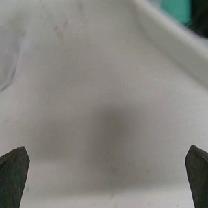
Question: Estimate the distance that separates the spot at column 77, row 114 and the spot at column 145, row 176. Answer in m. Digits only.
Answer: 0.070

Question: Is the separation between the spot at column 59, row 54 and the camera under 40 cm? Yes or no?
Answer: yes

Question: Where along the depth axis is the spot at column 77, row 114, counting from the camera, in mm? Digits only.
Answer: 213

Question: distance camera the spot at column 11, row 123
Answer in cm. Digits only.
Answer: 21.9

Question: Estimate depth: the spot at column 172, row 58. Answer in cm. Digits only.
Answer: 21.1

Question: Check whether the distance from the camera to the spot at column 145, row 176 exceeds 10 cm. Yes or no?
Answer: yes

